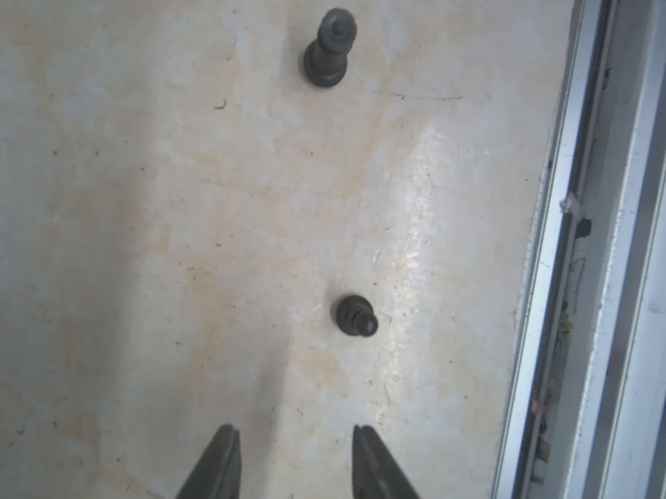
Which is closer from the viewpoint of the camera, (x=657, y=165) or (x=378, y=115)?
(x=378, y=115)

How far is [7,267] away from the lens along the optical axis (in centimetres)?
11.3

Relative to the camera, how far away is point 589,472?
167 millimetres

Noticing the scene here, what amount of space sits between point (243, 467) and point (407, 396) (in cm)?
7.3

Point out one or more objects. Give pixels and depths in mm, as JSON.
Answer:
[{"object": "short pawn", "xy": [355, 316], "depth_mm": 125}, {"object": "aluminium rail", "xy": [653, 241], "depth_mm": 164}]

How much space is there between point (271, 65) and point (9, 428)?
6.71 inches

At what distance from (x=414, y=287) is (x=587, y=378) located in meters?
0.085

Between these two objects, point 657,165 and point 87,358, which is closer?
point 87,358

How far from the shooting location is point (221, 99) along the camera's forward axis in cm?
12.6

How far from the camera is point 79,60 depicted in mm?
114

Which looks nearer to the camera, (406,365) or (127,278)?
(127,278)

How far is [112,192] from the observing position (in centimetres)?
12.0

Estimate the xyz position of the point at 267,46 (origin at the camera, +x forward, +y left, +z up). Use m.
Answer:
(0.129, 0.026, 0.076)

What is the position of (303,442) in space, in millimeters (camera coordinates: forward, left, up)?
(141, 13, -75)

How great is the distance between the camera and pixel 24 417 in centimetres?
11.8

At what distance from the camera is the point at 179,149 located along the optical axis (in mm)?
124

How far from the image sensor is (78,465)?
0.403ft

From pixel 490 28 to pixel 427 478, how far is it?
0.178m
